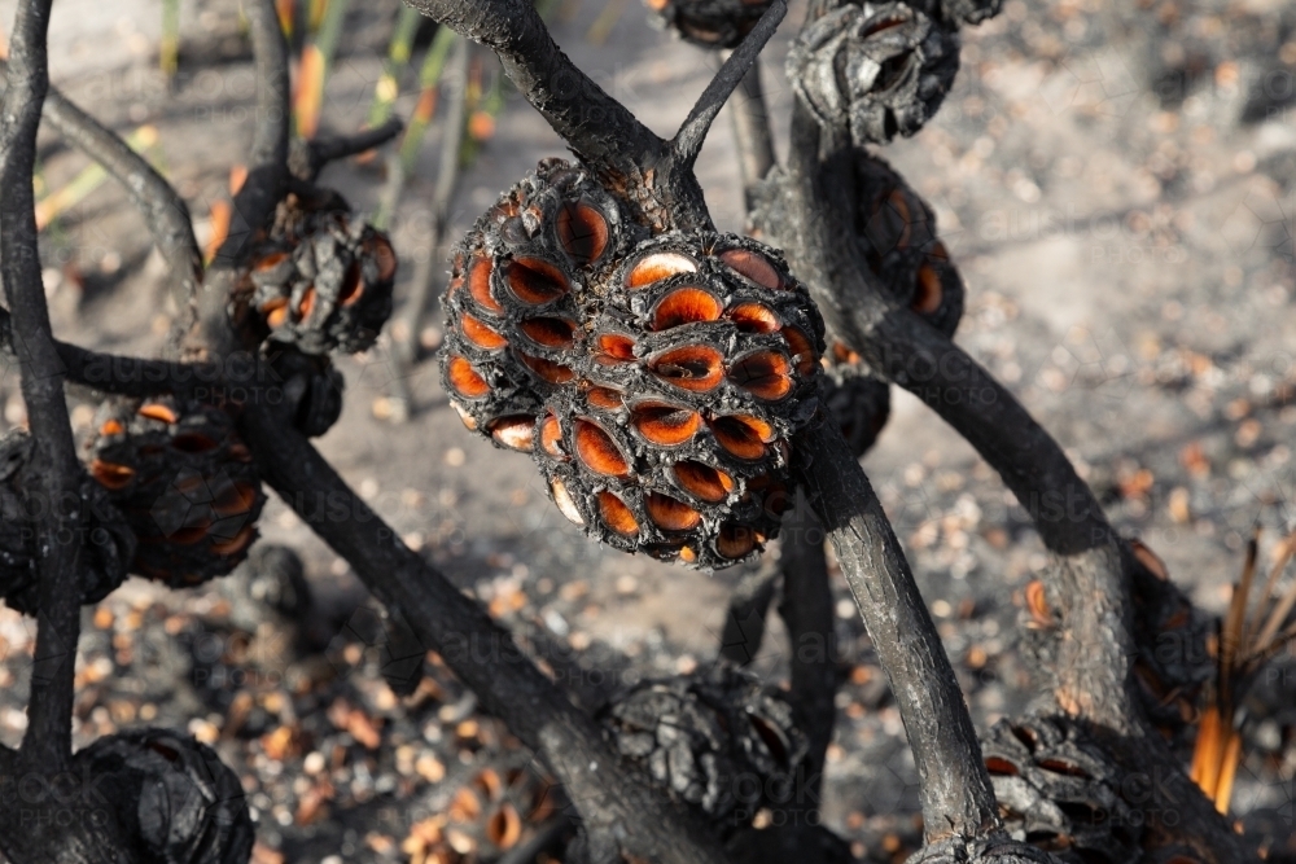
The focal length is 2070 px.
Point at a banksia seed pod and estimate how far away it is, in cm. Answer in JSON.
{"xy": [633, 365], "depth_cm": 42.3}
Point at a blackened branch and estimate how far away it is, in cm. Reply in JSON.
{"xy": [898, 636], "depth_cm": 46.3}
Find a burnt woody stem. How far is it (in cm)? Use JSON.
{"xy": [973, 420], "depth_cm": 54.9}
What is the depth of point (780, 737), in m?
0.56
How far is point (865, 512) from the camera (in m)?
0.46
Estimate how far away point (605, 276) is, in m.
0.45
